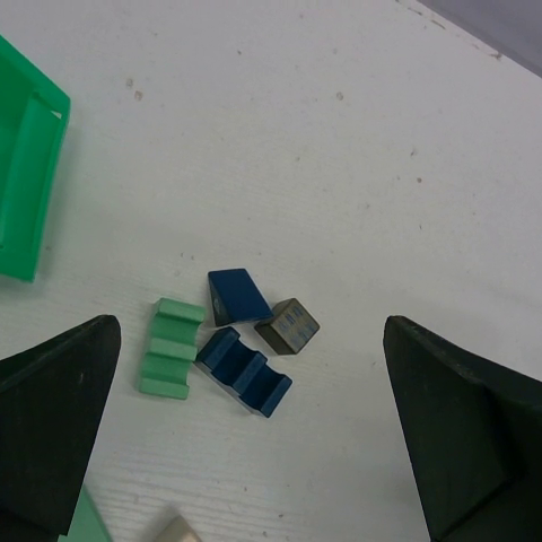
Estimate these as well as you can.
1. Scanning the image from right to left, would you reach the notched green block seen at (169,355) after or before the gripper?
after
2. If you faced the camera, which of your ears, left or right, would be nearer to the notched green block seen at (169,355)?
right
